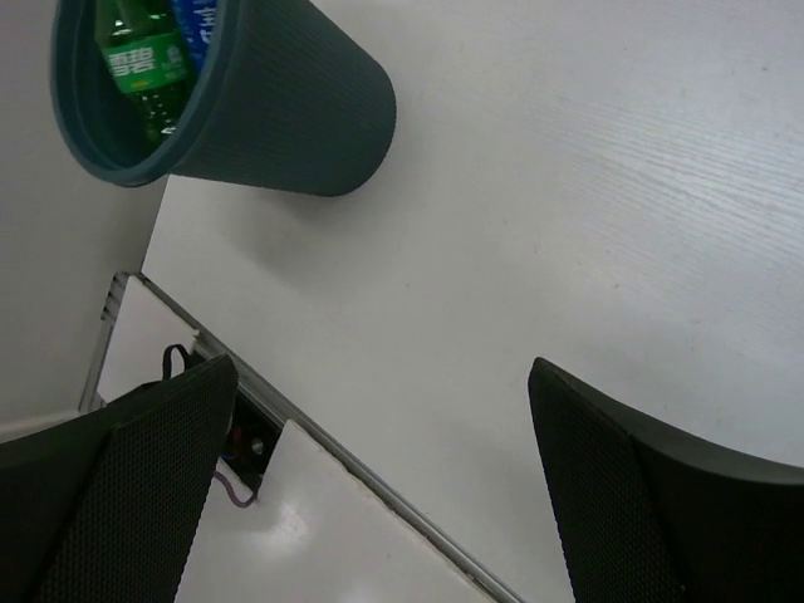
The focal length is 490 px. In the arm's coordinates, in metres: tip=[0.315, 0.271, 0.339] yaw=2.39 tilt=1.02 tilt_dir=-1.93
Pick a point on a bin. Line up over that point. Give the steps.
Bin: at (303, 113)
Going straight down, the gripper lands at: (595, 335)
Gap right in the image: about -0.193 m
Gap up in the image: about 0.180 m
Image right, in the arm's axes = (cos(yaw), sin(yaw)) = (cos(2.39), sin(2.39)) = (-0.731, 0.683)
Image up, in the arm's axes = (-sin(yaw), cos(yaw)) = (-0.683, -0.731)
Move = gap right * image right + gap up * image up = -0.193 * (-0.731, 0.683) + 0.180 * (-0.683, -0.731) = (0.018, -0.263) m
Goal = tip + move = (0.315, 0.271) + (0.018, -0.263) = (0.333, 0.008) m
Distance to move = sqrt(0.018^2 + (-0.263)^2) = 0.264 m
Lined up to begin with (within 0.02 m)? 0.264 >= 0.02, so no
